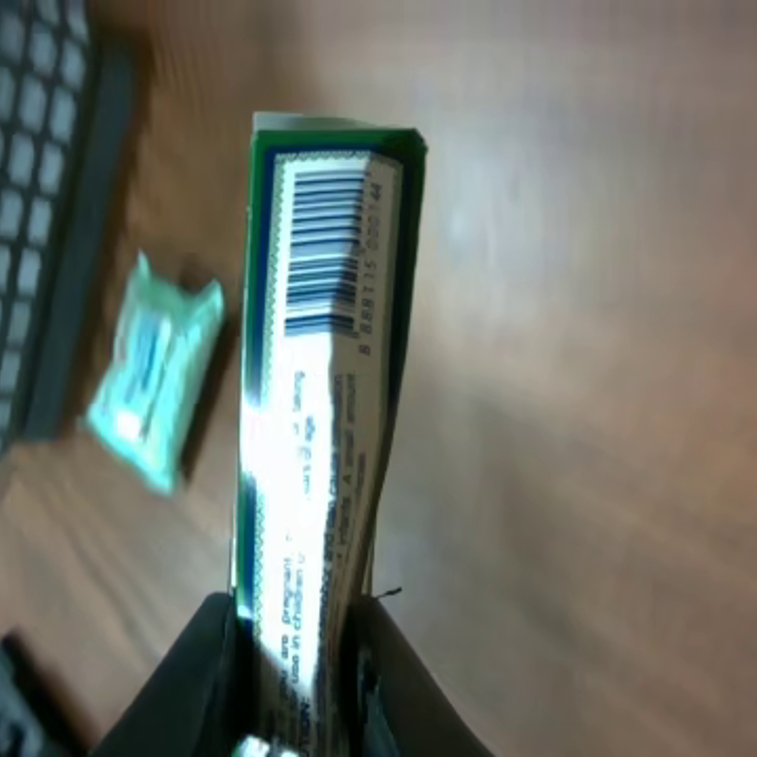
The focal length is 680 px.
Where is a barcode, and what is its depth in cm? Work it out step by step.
Pixel: (329, 190)
Opposite edges: (318, 333), (329, 171)
Size in pixels = √((329 − 318)² + (333 − 171)²) = 162 px
Physical size ≈ 2.0 cm
Depth = focal length × physical size / size in pixels = 680 × 2.0 / 162 = 8.4 cm
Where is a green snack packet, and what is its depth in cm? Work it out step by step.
Pixel: (141, 408)
Opposite edges: (128, 460), (181, 290)
Size in pixels = √((181 − 128)² + (460 − 290)²) = 178 px
Physical size ≈ 11.0 cm
Depth = focal length × physical size / size in pixels = 680 × 11.0 / 178 = 42.0 cm
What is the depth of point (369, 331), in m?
0.083
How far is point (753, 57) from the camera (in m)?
0.234
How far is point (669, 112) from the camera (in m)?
0.251
